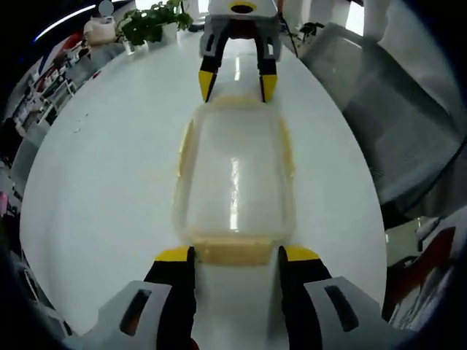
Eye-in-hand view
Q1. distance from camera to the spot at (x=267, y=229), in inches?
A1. The camera is 5.2 inches from the spot at (x=267, y=229).

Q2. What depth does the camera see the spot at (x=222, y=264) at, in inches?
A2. 4.7 inches from the camera.

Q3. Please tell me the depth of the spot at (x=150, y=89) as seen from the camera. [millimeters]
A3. The depth is 255 millimeters.

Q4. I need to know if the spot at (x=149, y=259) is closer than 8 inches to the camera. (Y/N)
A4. Y

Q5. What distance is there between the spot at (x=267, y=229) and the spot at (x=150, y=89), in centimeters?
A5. I'd say 33.8 centimeters.

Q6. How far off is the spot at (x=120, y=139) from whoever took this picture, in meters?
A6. The spot at (x=120, y=139) sits about 0.190 meters away.

